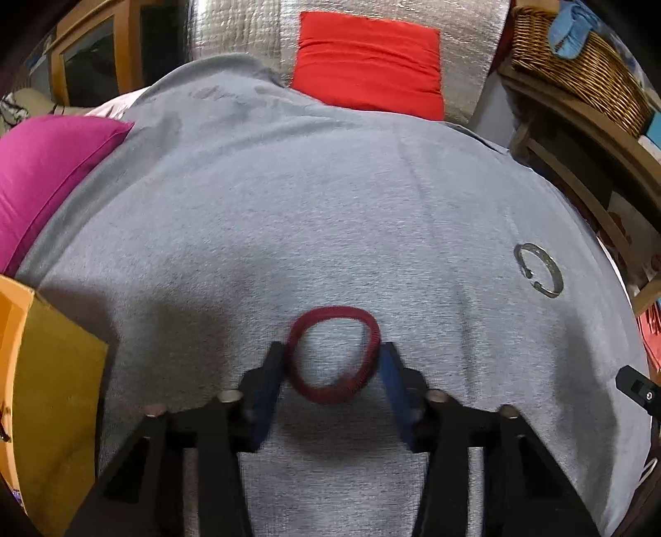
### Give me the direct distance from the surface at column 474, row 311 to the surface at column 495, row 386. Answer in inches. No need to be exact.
2 inches

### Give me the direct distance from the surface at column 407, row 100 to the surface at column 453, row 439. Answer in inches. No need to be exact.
26 inches

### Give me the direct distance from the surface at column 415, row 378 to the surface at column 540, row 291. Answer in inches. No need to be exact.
7 inches

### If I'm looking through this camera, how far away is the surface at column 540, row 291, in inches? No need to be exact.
7 inches

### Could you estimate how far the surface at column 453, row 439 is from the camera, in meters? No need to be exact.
0.05 meters

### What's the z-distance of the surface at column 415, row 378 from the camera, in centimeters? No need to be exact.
9 centimeters

